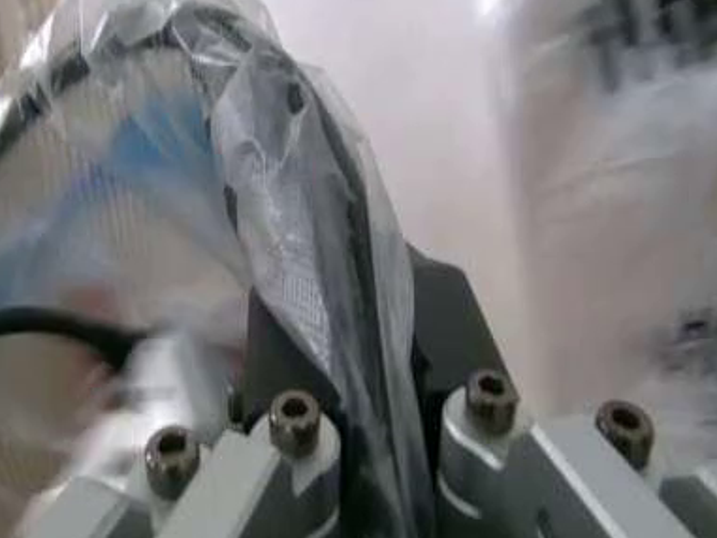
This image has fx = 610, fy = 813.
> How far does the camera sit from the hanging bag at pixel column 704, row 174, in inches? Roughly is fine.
14
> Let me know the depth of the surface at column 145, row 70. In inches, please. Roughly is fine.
6
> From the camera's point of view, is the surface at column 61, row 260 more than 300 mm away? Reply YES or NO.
NO
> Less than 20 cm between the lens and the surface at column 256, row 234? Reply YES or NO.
YES
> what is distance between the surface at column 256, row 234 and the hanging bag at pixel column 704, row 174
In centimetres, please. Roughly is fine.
32
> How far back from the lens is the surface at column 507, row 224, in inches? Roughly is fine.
19
